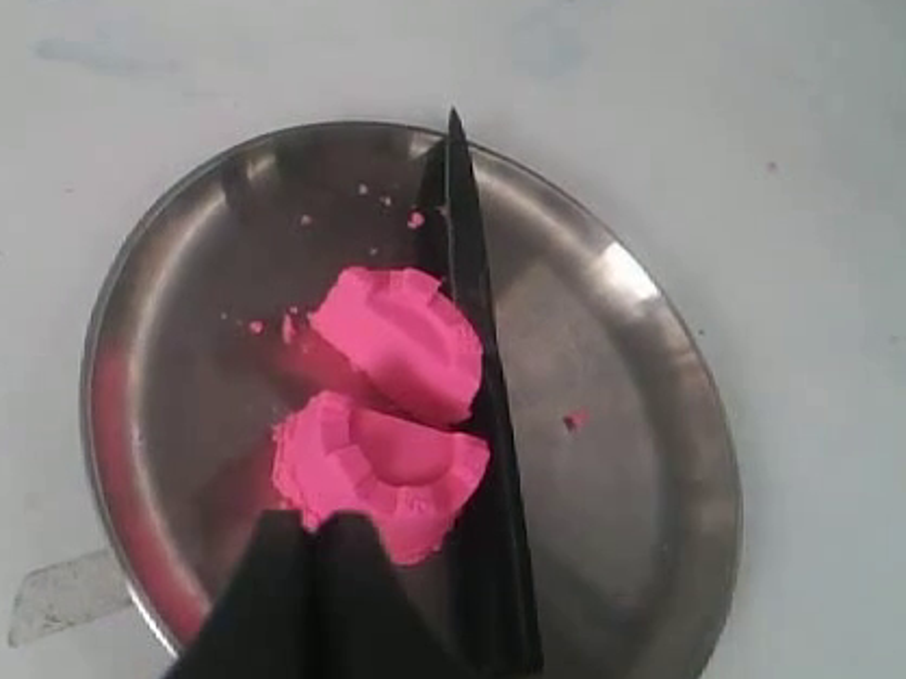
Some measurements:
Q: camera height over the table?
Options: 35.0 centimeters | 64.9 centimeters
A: 35.0 centimeters
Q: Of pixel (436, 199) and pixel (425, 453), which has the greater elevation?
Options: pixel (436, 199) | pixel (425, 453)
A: pixel (425, 453)
